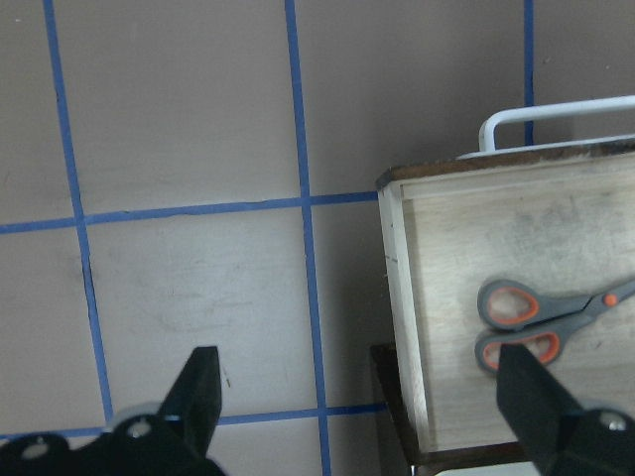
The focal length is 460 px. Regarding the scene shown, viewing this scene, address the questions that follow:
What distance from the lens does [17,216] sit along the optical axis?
0.49 m

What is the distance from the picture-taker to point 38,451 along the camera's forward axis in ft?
0.30

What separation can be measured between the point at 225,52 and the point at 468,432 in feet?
1.40

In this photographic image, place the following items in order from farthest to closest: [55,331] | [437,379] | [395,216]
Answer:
[55,331], [437,379], [395,216]

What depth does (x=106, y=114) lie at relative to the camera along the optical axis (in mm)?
480

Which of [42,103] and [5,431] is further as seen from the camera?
[5,431]

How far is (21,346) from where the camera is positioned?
1.670 feet

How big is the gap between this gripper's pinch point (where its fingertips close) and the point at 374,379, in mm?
385

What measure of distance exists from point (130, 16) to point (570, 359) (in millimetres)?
525

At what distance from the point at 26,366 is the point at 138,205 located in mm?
222

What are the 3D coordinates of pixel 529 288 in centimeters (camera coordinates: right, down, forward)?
(16.7, 4.2, 38.1)

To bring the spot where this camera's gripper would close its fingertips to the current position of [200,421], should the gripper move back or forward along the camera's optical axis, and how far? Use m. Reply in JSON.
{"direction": "back", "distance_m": 0.035}

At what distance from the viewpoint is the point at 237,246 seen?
1.641 feet

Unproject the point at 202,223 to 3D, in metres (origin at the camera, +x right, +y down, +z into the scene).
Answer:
(-0.131, -0.014, 0.496)

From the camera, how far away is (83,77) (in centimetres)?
47.5

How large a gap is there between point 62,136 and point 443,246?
0.40m

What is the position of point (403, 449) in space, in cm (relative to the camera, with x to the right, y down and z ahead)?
(5.4, 14.9, 32.3)

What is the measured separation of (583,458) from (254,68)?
0.46 m

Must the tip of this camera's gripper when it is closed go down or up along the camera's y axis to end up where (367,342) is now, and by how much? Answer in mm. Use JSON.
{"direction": "down", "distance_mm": 79}

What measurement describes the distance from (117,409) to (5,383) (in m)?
0.13

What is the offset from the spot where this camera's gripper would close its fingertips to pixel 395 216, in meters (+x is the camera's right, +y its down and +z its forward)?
(0.039, -0.053, 0.178)

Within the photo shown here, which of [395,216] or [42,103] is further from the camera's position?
[42,103]

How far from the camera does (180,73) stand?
1.563 ft

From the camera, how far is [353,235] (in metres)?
0.50

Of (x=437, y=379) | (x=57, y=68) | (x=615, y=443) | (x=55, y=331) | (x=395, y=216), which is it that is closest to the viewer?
(x=615, y=443)

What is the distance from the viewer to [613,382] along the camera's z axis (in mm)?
390
